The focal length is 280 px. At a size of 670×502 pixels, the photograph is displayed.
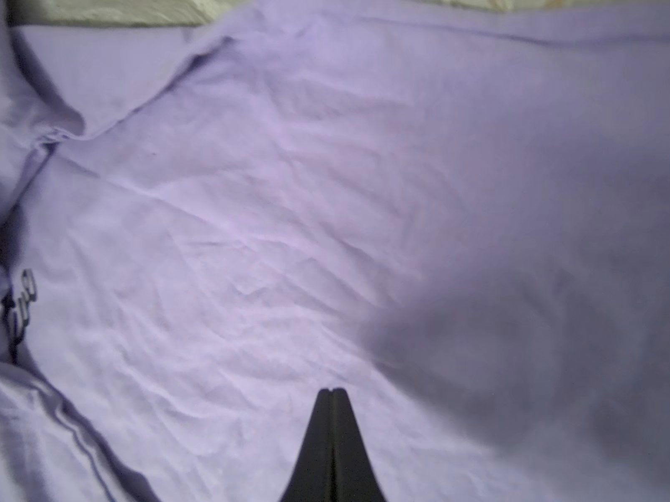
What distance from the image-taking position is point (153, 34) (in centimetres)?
14.4

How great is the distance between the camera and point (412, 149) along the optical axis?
0.352 feet

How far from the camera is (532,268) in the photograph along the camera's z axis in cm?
9.6

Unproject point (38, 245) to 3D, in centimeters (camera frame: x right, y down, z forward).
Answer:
(-18.6, -0.3, 17.6)

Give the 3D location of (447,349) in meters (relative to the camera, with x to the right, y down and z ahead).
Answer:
(0.042, 0.034, 0.106)

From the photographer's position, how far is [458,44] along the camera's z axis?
0.101 meters

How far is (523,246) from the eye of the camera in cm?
9.7

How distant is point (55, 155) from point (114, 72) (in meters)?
0.063

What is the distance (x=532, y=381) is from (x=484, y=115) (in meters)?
0.088

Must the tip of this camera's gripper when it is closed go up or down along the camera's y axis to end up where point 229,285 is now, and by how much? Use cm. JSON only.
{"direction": "up", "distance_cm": 3.4}

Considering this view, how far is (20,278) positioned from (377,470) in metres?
0.242

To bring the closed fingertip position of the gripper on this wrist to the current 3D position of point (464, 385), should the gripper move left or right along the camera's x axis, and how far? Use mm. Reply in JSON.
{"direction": "right", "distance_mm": 47}

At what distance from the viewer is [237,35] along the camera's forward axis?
128 mm

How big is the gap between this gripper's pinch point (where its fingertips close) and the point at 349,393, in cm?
2.3

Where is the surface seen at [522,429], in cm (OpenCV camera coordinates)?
(6.6, 5.8, 9.9)

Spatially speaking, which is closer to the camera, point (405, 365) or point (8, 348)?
point (405, 365)

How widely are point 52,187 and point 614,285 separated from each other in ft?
0.910

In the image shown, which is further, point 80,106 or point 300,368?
point 80,106

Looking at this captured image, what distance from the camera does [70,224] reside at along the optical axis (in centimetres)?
16.6

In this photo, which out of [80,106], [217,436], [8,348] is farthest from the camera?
[8,348]

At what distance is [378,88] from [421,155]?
0.101 ft

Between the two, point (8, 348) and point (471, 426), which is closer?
point (471, 426)

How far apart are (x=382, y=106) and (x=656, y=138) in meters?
0.086

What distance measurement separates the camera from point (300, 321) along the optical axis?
123 mm

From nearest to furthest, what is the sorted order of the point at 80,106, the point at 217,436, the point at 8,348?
the point at 217,436 → the point at 80,106 → the point at 8,348

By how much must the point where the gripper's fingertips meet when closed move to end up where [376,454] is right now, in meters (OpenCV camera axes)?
(0.016, 0.028, 0.019)

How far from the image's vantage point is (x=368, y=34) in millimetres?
111
